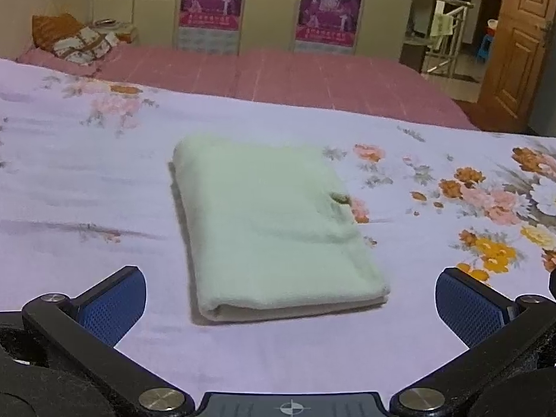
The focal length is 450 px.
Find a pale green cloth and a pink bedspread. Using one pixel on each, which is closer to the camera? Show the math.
Pale green cloth: at (274, 246), depth ≈ 42.9 cm
Pink bedspread: at (356, 85), depth ≈ 196.3 cm
Comparison: 42.9 < 196.3
Answer: pale green cloth
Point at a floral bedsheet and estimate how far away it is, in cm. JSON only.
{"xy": [26, 181], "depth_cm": 48.6}
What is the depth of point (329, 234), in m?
0.465
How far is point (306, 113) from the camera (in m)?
0.822
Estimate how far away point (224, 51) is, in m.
2.813
